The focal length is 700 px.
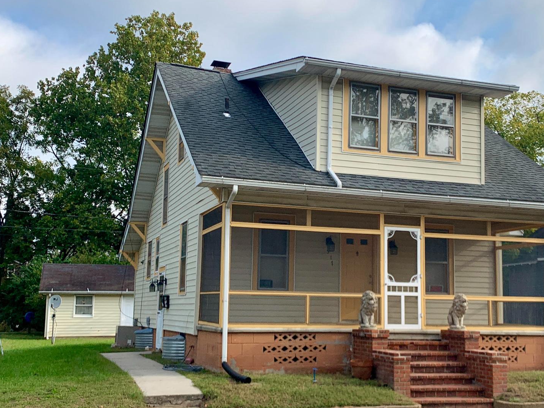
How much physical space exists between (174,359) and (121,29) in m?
29.2

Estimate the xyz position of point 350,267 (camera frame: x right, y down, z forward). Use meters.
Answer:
(1.80, 1.46, 15.94)

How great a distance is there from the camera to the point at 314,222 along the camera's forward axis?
16.0m

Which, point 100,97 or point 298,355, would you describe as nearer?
point 298,355

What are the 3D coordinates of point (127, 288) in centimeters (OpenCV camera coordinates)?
(-731, 430, 3572)

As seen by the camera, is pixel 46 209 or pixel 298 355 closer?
pixel 298 355

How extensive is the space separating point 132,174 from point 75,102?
570 cm

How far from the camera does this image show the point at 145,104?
4039cm

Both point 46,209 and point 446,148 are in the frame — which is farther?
point 46,209

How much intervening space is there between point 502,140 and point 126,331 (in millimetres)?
12638

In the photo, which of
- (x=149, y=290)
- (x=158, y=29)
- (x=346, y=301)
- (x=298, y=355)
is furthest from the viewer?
(x=158, y=29)

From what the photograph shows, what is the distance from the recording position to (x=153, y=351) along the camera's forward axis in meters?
19.2

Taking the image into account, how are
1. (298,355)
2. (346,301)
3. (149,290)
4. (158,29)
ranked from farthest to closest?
(158,29) → (149,290) → (346,301) → (298,355)

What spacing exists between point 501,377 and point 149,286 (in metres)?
12.3

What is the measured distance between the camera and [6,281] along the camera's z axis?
45.5m

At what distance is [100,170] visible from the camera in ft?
135

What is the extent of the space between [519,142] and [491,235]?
20.4 metres

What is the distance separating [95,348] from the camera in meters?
21.4

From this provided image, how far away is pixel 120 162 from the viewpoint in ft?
133

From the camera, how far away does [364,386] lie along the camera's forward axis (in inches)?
454

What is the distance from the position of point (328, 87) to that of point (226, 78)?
4721mm

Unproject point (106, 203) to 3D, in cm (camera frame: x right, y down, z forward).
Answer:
(-993, -3, 4253)

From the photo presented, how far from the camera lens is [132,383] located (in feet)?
37.4
